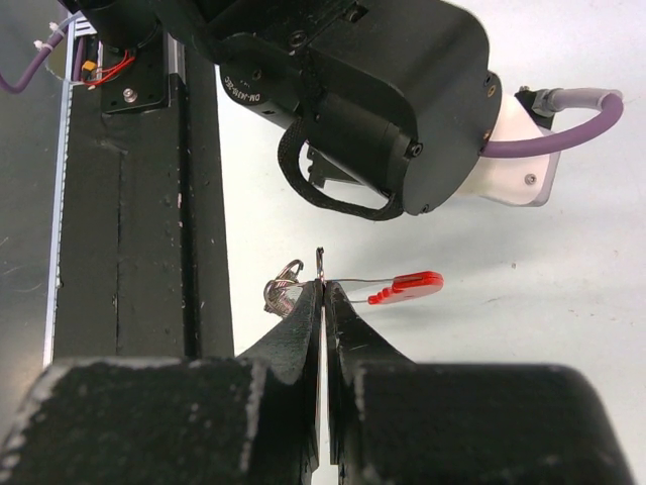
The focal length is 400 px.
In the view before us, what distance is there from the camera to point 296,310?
111 millimetres

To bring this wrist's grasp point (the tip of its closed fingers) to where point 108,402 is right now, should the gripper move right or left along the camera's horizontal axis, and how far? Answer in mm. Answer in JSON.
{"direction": "left", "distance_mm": 17}

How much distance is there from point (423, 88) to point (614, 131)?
13.99 inches

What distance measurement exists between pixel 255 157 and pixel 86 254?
0.184 metres

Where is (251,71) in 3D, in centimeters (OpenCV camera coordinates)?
(-3.1, -7.2, 16.3)

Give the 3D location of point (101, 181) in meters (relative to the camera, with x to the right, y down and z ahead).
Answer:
(-0.225, -0.063, 0.389)

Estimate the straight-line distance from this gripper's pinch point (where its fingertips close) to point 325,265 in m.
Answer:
0.201

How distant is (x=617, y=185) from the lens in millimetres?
351

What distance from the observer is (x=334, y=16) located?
0.424ft

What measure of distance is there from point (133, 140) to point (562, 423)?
0.444 m

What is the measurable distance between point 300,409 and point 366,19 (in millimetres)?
120

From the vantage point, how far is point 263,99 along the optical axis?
0.168 meters

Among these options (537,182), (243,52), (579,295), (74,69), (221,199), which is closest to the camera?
(243,52)

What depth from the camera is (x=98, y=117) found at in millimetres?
411

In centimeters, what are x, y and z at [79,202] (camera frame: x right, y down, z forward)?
(-24.4, -4.2, 38.4)

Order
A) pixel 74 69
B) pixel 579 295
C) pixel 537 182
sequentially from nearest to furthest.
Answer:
1. pixel 537 182
2. pixel 579 295
3. pixel 74 69

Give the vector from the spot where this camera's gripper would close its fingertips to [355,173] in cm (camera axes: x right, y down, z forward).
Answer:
(1.2, -4.4, 0.3)

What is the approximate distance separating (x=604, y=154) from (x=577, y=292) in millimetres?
136

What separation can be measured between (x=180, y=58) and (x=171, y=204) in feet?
0.581

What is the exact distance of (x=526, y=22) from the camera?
0.408 meters

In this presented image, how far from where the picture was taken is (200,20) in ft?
0.441

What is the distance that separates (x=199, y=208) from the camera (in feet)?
1.255

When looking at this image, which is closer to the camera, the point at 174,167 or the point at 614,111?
the point at 614,111

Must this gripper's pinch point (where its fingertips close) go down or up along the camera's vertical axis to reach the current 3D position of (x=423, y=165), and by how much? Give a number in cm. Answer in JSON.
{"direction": "up", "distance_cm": 4.4}

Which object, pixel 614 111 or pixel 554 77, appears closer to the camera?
pixel 614 111

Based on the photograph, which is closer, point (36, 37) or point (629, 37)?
point (629, 37)

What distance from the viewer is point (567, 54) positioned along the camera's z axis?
394 mm
